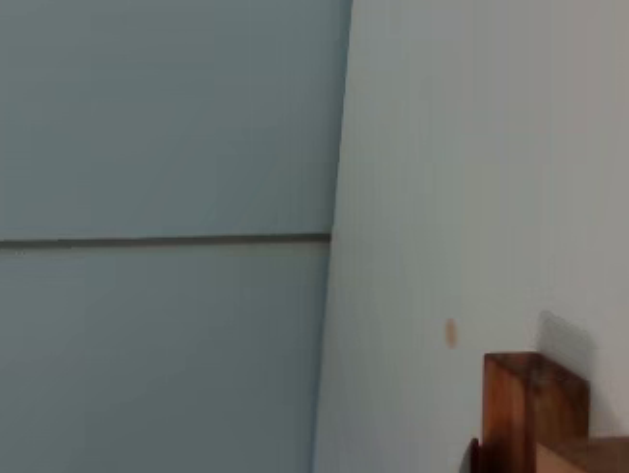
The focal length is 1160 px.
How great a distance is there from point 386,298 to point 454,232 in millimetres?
81

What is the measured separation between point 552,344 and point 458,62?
4.17 inches

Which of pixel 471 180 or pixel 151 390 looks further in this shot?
pixel 151 390

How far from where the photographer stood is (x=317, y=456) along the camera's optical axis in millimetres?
570

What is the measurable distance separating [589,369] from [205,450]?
0.298 metres

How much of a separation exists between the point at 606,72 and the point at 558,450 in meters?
0.092

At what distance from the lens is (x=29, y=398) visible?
0.522 metres

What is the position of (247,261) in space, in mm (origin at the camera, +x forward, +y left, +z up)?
(530, 30, -11)

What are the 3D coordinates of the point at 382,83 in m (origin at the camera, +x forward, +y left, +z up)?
(0.453, -0.026, 0.059)

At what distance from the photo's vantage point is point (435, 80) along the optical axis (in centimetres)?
39.5

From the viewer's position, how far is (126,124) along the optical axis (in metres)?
0.493

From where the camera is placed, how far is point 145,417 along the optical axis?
21.32 inches

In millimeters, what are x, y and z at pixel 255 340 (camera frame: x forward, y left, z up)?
(544, 27, -49)

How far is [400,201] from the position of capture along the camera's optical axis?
436 mm

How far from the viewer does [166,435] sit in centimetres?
54.7

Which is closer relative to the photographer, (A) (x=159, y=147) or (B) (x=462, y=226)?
(B) (x=462, y=226)

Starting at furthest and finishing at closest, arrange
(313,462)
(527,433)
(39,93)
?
(313,462) > (39,93) > (527,433)

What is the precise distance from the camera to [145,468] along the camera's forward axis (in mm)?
550

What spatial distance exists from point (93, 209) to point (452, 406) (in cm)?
19.3

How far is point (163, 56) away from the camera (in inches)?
19.24

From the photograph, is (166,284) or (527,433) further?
(166,284)

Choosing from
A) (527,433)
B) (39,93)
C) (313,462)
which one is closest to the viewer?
(527,433)

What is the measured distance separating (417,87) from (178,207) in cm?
14.3
